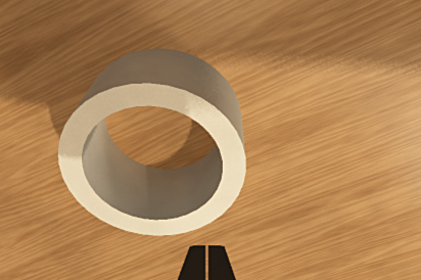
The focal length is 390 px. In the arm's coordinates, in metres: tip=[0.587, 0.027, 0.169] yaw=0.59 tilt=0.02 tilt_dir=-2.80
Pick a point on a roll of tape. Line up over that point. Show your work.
Roll of tape: at (139, 184)
Where the gripper would land: (211, 131)
Offset right in the image ≈ -0.046 m
Offset up in the image ≈ -0.058 m
Image right, in the arm's axes = (cos(yaw), sin(yaw)) = (cos(0.59), sin(0.59)) = (0.831, 0.556)
Image up, in the arm's axes = (-sin(yaw), cos(yaw)) = (-0.556, 0.831)
Move = offset right * image right + offset up * image up = -0.046 * (0.831, 0.556) + (-0.058) * (-0.556, 0.831) = (-0.006, -0.074) m
New position = tip + move = (0.587, 0.027) + (-0.006, -0.074) = (0.581, -0.047) m
Distance to move = sqrt((-0.006)^2 + (-0.074)^2) = 0.074 m
Lined up to begin with (within 0.02 m)? 0.074 >= 0.02, so no
